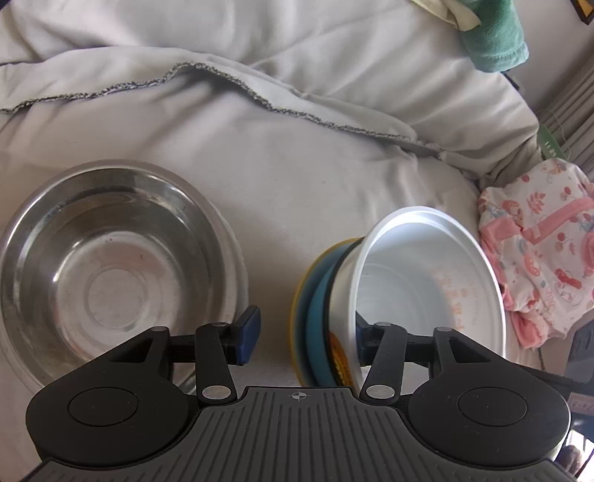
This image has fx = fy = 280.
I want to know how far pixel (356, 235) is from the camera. roughly 31 cm
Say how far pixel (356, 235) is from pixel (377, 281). roughly 12 cm
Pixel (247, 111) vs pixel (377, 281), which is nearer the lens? pixel (377, 281)
